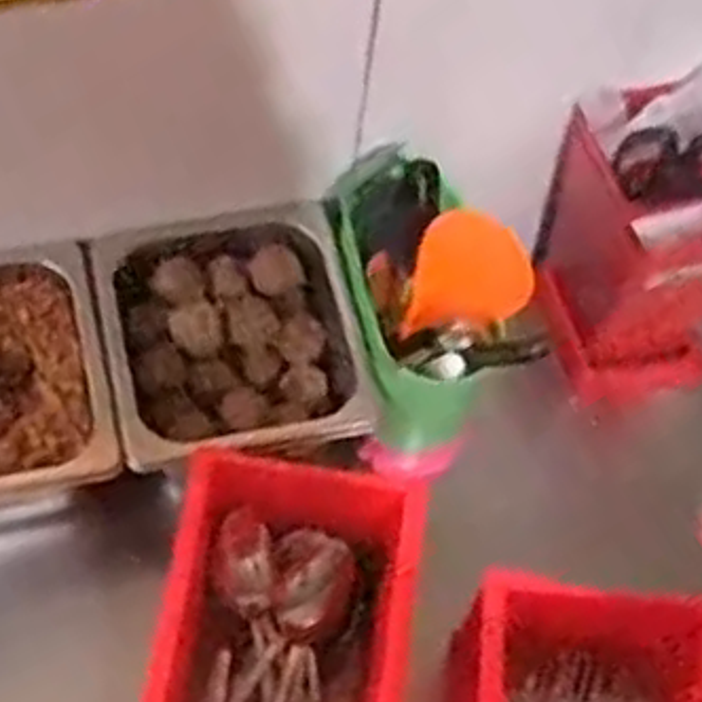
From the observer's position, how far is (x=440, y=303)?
2.496ft

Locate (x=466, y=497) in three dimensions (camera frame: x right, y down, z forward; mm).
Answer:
(103, 133, 1116)

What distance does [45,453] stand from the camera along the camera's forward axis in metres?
0.734

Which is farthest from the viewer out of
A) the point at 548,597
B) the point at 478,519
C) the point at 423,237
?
the point at 478,519

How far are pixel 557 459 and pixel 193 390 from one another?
0.406 m

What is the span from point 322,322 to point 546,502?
0.375 m

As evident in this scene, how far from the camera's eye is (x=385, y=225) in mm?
779

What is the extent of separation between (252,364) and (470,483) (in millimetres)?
365

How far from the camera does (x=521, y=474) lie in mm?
1100

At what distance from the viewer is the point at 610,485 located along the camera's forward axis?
1.072 m

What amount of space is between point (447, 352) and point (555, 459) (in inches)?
15.67

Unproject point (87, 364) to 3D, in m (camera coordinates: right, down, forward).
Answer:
(-0.164, 0.008, 0.755)

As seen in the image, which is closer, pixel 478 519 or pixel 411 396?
pixel 411 396

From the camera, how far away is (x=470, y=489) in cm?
111.6

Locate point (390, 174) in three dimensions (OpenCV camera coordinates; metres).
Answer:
(0.023, -0.108, 0.770)

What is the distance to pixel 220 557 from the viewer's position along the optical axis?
734 millimetres

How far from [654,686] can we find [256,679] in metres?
0.229

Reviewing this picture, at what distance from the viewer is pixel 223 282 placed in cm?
81.5

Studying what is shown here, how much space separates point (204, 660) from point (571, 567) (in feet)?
1.523

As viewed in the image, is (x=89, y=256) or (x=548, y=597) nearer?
(x=548, y=597)

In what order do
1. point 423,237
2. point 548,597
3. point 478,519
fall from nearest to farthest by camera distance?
point 548,597
point 423,237
point 478,519

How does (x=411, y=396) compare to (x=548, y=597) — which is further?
(x=411, y=396)

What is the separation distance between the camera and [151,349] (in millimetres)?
802
